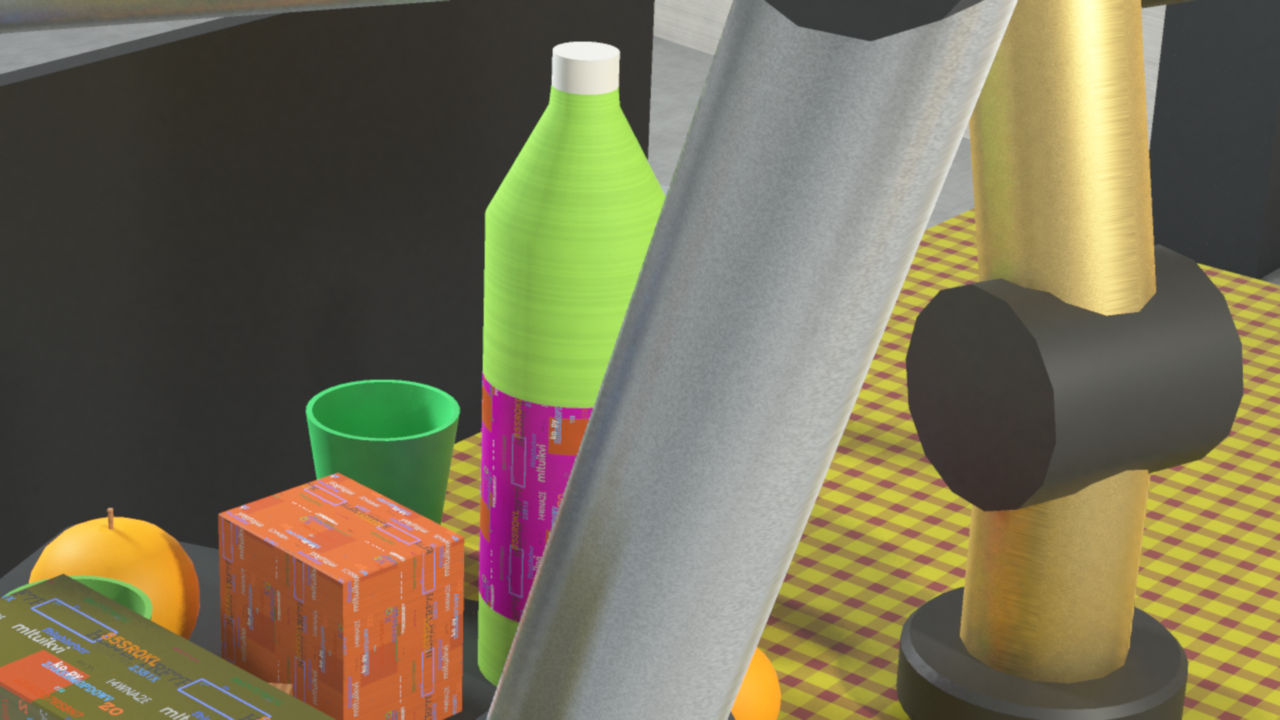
- the box seen at column 345, row 601 camera range (centimeters): 120
- depth to the surface at column 346, row 152 (centimeters): 191
- camera-to-surface at column 1091, row 558 distance (centimeters): 123
- 3D distance between the surface at column 446, row 505 and the box seen at column 345, row 601 (centimeters): 29
- the surface at column 1248, row 603 rearward offset from the surface at column 693, row 301 (centimeters): 66
- range to the surface at column 326, row 638 (centimeters): 122
